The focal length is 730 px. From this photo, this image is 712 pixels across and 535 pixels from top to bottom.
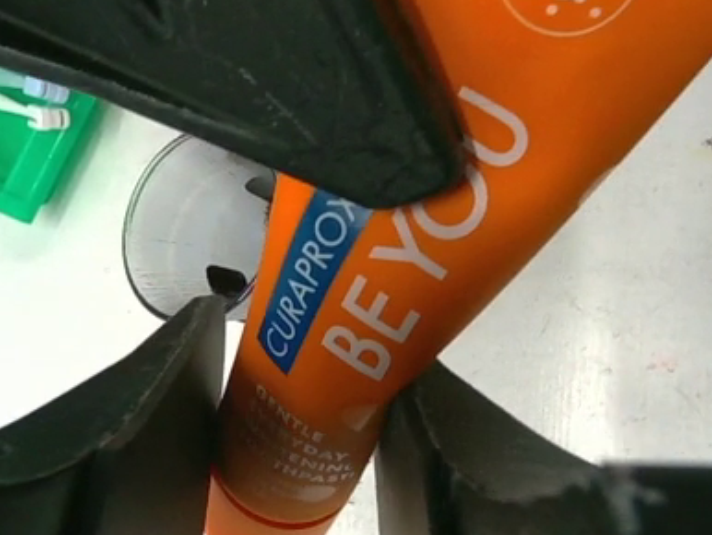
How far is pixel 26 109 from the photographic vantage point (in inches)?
19.13

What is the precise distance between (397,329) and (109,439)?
0.04 m

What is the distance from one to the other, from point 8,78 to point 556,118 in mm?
577

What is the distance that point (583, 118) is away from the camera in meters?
0.08

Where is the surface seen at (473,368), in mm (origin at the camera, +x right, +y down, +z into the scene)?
(58, 50, 366)

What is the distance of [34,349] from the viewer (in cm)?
52.4

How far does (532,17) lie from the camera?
72 millimetres

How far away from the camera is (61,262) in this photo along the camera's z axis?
1.721 ft

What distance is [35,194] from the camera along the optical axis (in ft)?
1.66

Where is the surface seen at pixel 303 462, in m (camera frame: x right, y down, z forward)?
(-0.009, 0.032, 0.122)

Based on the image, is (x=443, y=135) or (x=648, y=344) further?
(x=648, y=344)

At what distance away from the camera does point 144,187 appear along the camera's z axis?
305mm

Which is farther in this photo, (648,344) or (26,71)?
(648,344)

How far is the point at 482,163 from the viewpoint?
0.08 metres

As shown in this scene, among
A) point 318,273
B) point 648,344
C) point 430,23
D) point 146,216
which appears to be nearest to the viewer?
point 430,23

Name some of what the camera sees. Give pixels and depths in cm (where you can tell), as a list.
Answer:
- clear cup (178, 225)
- tube (510, 61): 7.5 cm

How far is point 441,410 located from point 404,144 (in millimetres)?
34
